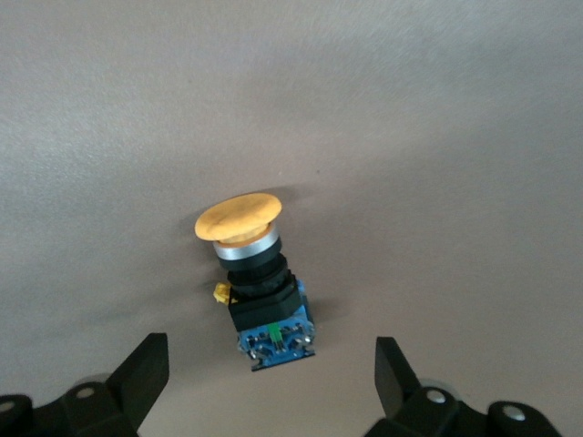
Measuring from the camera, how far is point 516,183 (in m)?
0.18

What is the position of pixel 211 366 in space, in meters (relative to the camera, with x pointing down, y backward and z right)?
(0.082, -0.200, -0.047)

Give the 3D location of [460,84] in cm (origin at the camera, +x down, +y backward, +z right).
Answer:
(-6.5, -16.4, 7.8)

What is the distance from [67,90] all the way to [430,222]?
181 mm

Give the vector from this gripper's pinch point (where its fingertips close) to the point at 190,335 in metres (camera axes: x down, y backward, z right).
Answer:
(0.000, -0.029, -0.046)

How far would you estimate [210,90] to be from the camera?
15.5 centimetres

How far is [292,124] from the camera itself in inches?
6.41

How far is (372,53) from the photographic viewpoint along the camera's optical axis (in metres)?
0.16

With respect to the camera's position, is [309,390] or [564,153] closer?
[564,153]

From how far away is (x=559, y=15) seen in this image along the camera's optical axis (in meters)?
0.16

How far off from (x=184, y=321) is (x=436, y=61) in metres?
0.18

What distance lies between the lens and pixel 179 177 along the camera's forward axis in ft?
0.54

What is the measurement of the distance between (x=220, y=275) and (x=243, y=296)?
28mm

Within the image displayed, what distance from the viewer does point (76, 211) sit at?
16.6 cm

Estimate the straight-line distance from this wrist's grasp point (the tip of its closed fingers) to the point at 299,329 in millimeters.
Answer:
17

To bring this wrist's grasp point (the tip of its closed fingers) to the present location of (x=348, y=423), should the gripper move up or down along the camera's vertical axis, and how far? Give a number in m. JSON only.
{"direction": "down", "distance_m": 0.066}

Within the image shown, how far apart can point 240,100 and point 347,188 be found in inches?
2.58

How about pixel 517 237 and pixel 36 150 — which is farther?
pixel 517 237

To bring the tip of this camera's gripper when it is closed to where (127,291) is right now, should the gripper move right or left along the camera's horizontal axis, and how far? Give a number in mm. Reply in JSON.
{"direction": "left", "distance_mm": 75}

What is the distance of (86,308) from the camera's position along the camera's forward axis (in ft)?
0.60

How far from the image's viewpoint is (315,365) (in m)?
0.21

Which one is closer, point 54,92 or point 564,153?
point 54,92

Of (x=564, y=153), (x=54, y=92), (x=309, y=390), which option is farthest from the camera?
(x=309, y=390)

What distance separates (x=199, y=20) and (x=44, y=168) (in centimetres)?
9.6

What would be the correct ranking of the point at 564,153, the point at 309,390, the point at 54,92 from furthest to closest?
the point at 309,390 → the point at 564,153 → the point at 54,92

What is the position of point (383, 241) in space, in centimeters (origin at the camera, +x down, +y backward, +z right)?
(1.0, -18.6, 4.7)

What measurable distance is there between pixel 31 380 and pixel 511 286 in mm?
274
